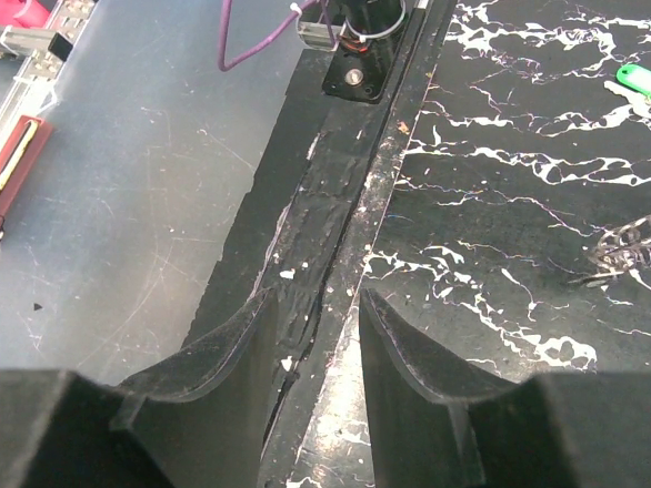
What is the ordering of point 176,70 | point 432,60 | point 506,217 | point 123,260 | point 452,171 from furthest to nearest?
point 176,70 > point 123,260 > point 432,60 > point 452,171 > point 506,217

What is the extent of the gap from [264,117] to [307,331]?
0.251m

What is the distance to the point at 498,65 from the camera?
1.435ft

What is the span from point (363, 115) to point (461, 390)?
1.429 ft

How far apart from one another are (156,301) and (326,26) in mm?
367

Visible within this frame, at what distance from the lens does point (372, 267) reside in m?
0.416

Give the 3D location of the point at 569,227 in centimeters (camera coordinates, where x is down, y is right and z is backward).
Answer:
(-1.4, 21.1, -37.6)

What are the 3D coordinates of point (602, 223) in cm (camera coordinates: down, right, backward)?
(-1.8, 23.6, -37.0)

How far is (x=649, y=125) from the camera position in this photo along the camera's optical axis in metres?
0.381

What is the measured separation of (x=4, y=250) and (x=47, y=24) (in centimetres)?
36.8

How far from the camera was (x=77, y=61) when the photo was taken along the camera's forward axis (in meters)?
0.631

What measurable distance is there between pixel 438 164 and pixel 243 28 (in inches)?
12.56

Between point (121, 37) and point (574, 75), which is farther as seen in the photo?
point (121, 37)

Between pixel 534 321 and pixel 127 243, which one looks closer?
pixel 534 321

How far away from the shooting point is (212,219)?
48.2cm

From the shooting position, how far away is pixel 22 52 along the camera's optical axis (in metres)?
0.658

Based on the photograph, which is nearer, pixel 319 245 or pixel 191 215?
pixel 319 245

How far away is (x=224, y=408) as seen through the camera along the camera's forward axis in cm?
7.1

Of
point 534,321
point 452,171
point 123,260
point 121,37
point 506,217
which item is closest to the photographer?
point 534,321

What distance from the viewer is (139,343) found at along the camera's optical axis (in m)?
0.464

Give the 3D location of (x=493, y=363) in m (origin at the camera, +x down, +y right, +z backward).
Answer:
(0.099, 0.140, -0.363)

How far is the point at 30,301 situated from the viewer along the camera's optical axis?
0.525 metres

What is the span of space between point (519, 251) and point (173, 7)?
558mm
